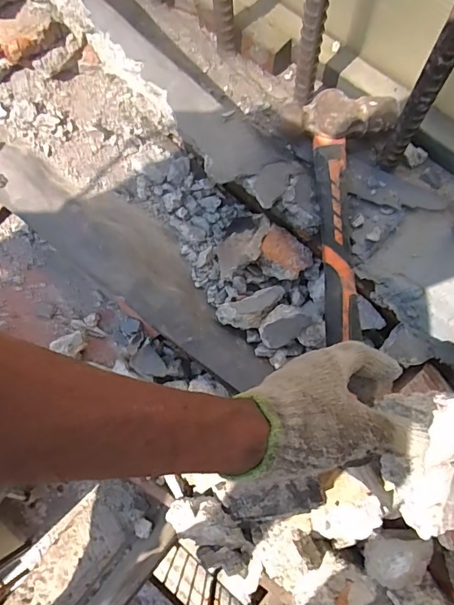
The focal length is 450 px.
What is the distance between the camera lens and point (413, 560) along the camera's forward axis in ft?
1.798

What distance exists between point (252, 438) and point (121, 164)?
375 millimetres

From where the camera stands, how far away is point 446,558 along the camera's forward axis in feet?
1.903

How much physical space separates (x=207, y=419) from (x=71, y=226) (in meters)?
0.315

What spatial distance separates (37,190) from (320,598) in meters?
0.599

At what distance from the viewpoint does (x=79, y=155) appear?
19.71 inches

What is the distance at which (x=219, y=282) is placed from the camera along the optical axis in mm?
517

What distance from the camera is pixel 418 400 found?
35.5cm

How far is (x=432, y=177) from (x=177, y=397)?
0.389 meters

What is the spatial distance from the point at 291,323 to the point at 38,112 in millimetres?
349

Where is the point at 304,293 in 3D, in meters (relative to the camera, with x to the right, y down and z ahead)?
(0.093, -0.011, 0.535)

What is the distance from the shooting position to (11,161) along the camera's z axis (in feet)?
1.548

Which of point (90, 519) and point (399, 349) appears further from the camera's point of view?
point (90, 519)

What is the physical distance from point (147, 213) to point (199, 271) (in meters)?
0.088

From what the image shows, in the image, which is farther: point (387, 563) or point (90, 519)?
point (90, 519)

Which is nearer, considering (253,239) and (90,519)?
(253,239)

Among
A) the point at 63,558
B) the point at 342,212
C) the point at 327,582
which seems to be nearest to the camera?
the point at 342,212

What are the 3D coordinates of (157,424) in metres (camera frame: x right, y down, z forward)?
(-0.035, 0.063, 0.229)

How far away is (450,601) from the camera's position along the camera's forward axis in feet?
1.914

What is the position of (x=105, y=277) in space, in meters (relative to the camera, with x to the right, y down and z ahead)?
(-0.130, -0.026, 0.485)

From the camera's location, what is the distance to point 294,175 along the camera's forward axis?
467 millimetres

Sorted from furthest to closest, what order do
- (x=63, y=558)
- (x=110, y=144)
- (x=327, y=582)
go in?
(x=63, y=558)
(x=327, y=582)
(x=110, y=144)

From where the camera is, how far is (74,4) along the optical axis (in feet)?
1.402
